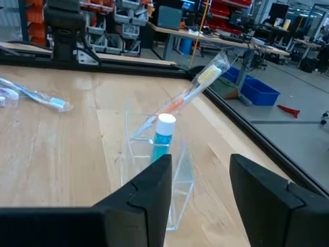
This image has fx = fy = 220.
1. Which is closest to the camera between the station at (182, 174) and the blue tube at (163, 137)? Answer in a sentence.
Between the blue tube at (163, 137) and the station at (182, 174), the nearer to the camera turns out to be the blue tube.
2. Give me the range from the camera to the wrapped brush at (194, 86). Roughly is fine. Answer in a sentence.
From the viewpoint of this photo, the wrapped brush at (194, 86) is 12 in away.
3. Is it the case that the point at (270, 129) lies farther from the camera than the point at (65, 9)?
Yep.
4. Which one is more distant from the lens: the point at (258, 166) or the point at (289, 136)? Answer in a sentence.
From the camera's viewpoint, the farther of the point at (258, 166) and the point at (289, 136) is the point at (289, 136).
5. how far is the wrapped brush at (194, 86) from the station at (182, 174) in real life
Roughly is fine. Reply in plain English.
Straight-line distance, the station at (182, 174) to the wrapped brush at (194, 86): 5 in.
6. How far is the point at (73, 127) from me, looking through this camera? Roughly is fine. Answer in a sentence.
Relative to the camera, the point at (73, 127) sits at a depth of 15 in.
7. Could you estimate how far the point at (130, 93) is from the camera? Roughly is fine. Answer in a sentence.
The range from the camera to the point at (130, 93) is 22 in.
8. What's the length of the vector from the blue tube at (163, 137) to the point at (73, 127)? Roughly is fine. Answer in a sentence.
The direct distance between the blue tube at (163, 137) and the point at (73, 127) works out to 7 in.
